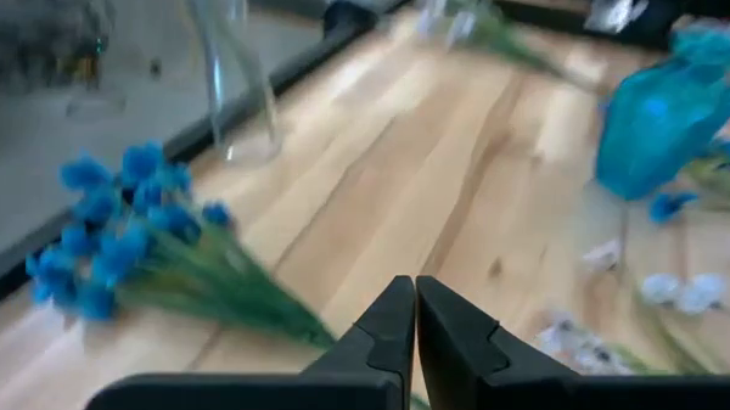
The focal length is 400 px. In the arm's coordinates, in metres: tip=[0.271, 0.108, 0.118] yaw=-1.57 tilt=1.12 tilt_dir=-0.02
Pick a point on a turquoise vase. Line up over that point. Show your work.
Turquoise vase: at (677, 101)
Spot straight below the gripper: below the image
Gap right in the image: about 0.205 m
Gap up in the image: about 0.195 m
Image right, in the arm's axes = (cos(yaw), sin(yaw)) = (cos(-1.57), sin(-1.57)) = (0.001, -1.000)
Image up, in the arm's axes = (-sin(yaw), cos(yaw)) = (1.000, 0.001)
Move = gap right * image right + gap up * image up = 0.205 * (0.001, -1.000) + 0.195 * (1.000, 0.001) = (0.195, -0.205) m
New position = tip + move = (0.271, 0.108) + (0.195, -0.205) = (0.466, -0.097) m
Distance to move = sqrt(0.195^2 + (-0.205)^2) = 0.283 m
Lined up already (within 0.02 m)? 0.283 >= 0.02, so no
